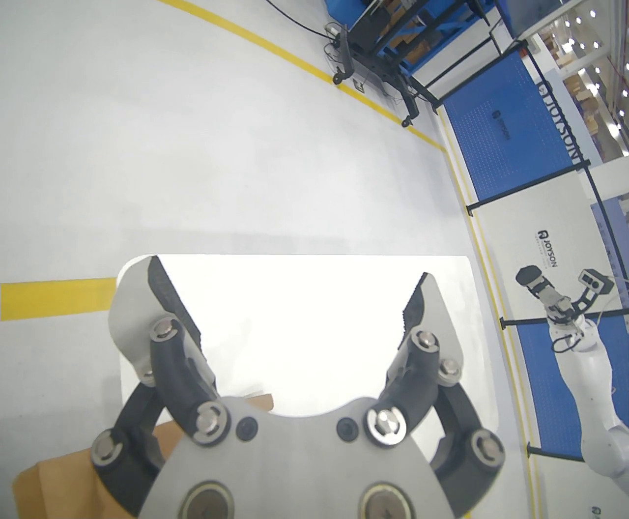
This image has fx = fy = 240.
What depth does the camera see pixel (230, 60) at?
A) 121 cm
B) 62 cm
A)
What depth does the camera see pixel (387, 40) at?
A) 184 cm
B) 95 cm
A)
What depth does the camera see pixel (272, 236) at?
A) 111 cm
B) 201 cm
A)
